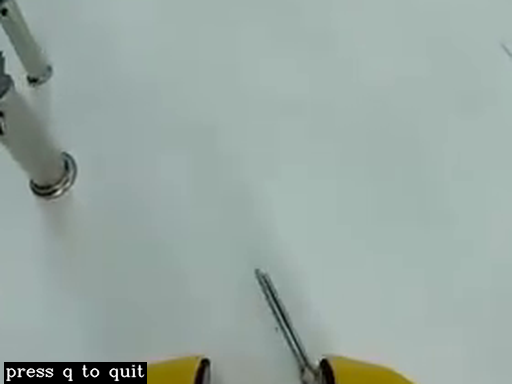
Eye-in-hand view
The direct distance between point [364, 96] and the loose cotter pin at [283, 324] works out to 5.1 inches.
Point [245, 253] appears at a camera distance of 6.2 inches.
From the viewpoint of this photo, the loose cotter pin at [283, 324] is 5.6 inches away.
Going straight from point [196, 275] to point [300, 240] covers 1.8 inches.
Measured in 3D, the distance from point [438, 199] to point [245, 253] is 3.7 inches.
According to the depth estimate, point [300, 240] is 6.4 inches from the camera.
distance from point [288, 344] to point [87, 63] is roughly 7.8 inches
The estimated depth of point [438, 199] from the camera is 6.7 inches.
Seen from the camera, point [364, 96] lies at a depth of 8.0 inches.
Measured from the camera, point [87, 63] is 8.6 inches away.
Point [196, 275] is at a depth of 6.0 inches.
